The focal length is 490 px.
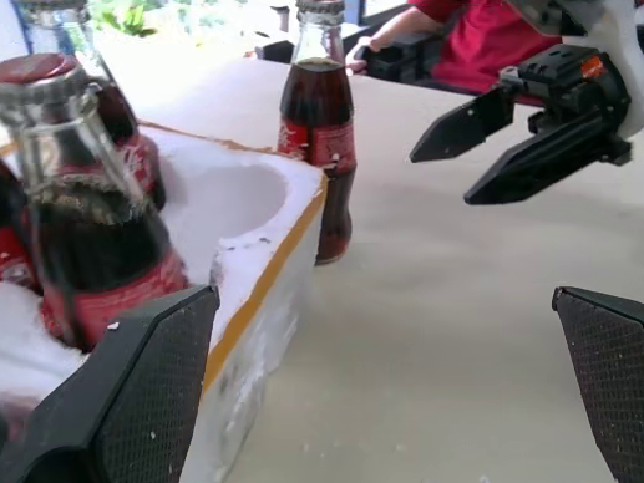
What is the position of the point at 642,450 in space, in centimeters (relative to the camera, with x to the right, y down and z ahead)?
(4.9, 3.2, 7.1)

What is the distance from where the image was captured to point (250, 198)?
0.897 ft

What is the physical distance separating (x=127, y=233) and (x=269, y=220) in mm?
79

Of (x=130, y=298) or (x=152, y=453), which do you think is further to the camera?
(x=130, y=298)

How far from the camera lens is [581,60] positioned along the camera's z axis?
10.14 inches

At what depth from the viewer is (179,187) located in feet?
0.939

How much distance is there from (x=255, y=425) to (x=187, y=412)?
0.609ft

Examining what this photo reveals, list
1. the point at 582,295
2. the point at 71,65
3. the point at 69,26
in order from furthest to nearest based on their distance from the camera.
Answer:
1. the point at 69,26
2. the point at 71,65
3. the point at 582,295

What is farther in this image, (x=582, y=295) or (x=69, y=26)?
(x=69, y=26)

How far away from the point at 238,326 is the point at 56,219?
0.075 meters

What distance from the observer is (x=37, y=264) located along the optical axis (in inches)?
7.13

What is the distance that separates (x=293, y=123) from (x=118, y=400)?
264 millimetres

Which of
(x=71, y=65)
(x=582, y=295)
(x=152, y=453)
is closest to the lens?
(x=152, y=453)

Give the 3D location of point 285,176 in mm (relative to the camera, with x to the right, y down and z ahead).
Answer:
(-20, -36, 272)

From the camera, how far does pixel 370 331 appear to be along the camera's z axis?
31.1 cm

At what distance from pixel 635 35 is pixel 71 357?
0.292m

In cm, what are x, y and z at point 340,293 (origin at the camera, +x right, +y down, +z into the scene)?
(1.3, 3.6, 34.0)

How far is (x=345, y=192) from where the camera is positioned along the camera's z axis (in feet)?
1.107

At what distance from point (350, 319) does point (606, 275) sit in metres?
0.204

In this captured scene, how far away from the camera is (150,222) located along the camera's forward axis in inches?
7.18

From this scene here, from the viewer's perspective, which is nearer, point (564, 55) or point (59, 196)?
point (59, 196)

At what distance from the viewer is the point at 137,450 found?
6.5cm

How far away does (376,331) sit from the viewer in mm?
311
